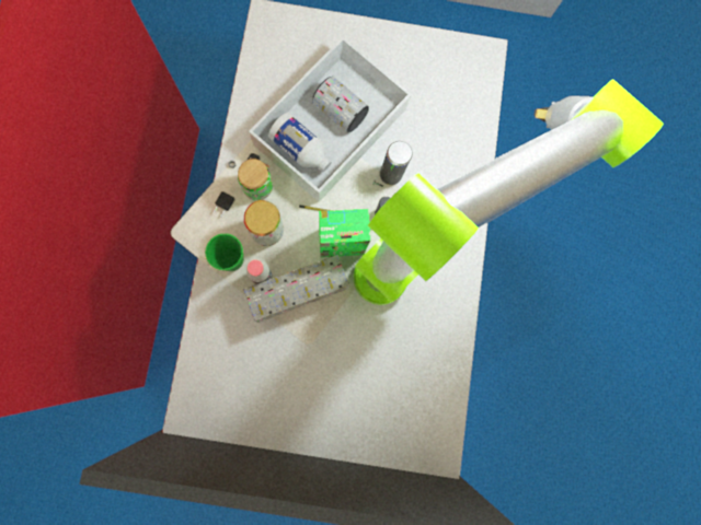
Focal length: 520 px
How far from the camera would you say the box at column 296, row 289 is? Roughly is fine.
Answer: Approximately 41 inches.
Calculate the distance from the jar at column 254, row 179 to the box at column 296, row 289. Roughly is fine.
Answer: They're about 9 inches apart.
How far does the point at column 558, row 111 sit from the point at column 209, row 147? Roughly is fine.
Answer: Straight line: 59 inches.
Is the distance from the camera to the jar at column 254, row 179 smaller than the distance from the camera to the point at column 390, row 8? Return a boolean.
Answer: true
